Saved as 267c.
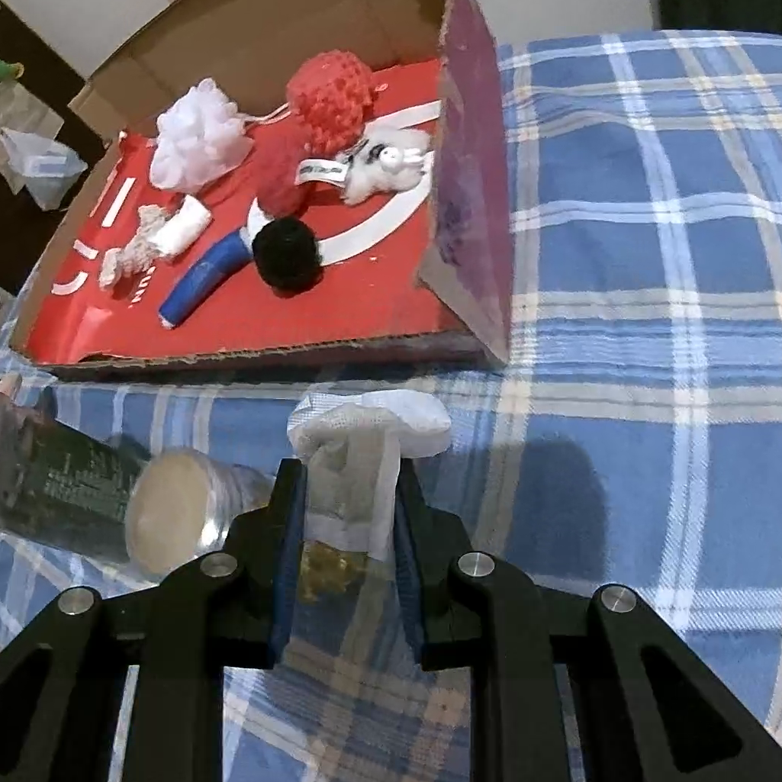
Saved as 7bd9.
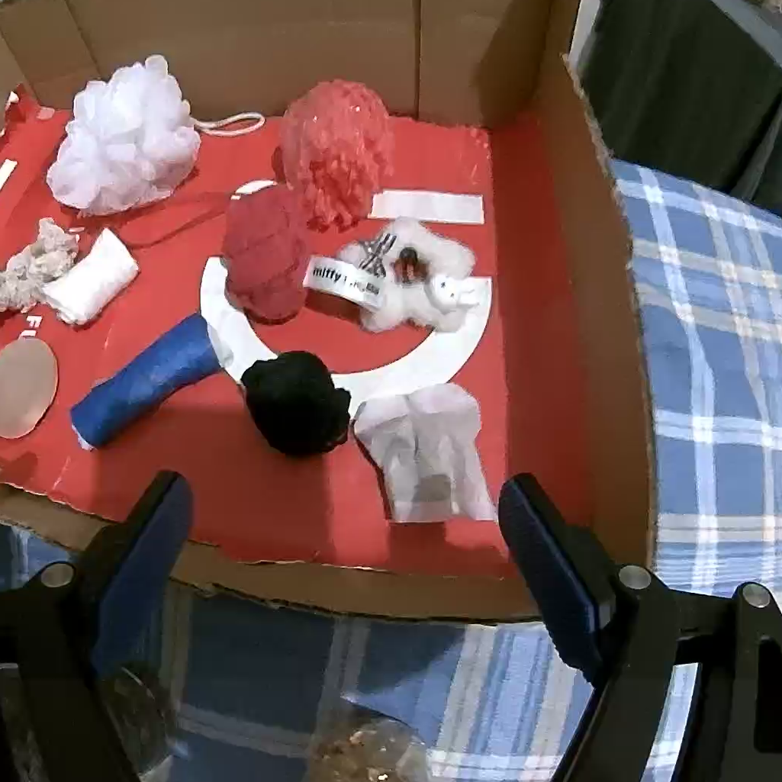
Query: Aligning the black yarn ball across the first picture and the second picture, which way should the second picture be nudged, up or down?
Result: up
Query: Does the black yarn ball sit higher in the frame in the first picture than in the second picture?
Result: yes
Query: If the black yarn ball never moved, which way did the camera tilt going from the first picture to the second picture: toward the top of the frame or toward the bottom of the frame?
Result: toward the top of the frame
